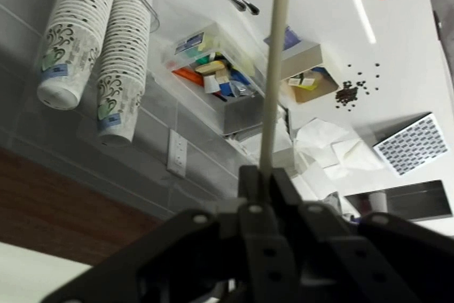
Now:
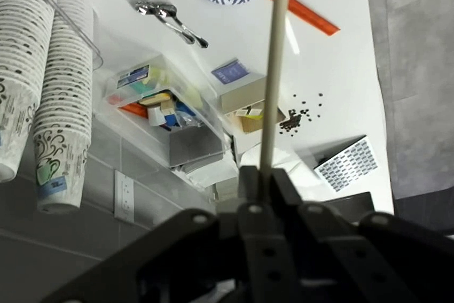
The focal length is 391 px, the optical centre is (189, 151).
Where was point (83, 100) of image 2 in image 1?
[139, 53]
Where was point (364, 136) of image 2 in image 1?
[429, 113]
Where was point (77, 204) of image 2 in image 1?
[129, 138]
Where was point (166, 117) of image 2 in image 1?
[221, 85]
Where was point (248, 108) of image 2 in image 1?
[300, 77]
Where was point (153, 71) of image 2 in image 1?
[207, 38]
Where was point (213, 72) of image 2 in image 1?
[266, 40]
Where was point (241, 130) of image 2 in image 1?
[294, 101]
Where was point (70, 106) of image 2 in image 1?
[127, 57]
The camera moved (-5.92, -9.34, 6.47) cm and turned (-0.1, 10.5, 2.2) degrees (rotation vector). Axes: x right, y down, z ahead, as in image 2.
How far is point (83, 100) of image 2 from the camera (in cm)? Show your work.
In image 1: (139, 53)
Lens distortion: small
Corrected for the turn = (139, 53) rotated by (0.1, -10.5, -2.2) degrees = (60, 52)
Disparity in y = 52 − 100 = -48 px
Pixels from centre = 52 − 151 = -99 px
Depth = (focal length × move down − pixels from centre × move ahead) / disparity = (391 × (-9.34) − (-99) × 6.47) / (-48) = (-3651.94 − (-640.53)) / (-48) = -3011.41 / (-48) = 62.7 cm
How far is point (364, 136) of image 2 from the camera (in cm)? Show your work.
In image 1: (429, 113)
Lens distortion: small
Corrected for the turn = (429, 113) rotated by (0.1, -10.5, -2.2) degrees = (338, 109)
Disparity in y = 109 − 136 = -27 px
Pixels from centre = 109 − 151 = -42 px
Depth = (focal length × move down − pixels from centre × move ahead) / disparity = (391 × (-9.34) − (-42) × 6.47) / (-27) = (-3651.94 − (-271.74)) / (-27) = -3380.2 / (-27) = 125.2 cm
